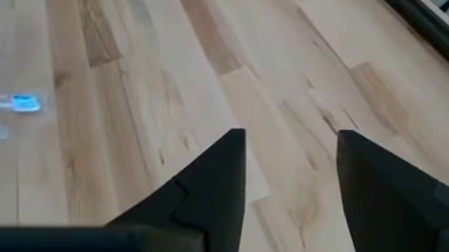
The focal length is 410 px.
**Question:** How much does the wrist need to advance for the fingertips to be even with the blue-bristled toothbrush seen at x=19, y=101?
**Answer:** Approximately 30.8 cm.

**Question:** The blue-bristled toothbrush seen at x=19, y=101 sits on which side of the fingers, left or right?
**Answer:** Left.

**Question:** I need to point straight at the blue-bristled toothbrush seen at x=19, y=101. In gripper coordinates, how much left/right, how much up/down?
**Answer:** Left by 26.9 cm, down by 12.6 cm.

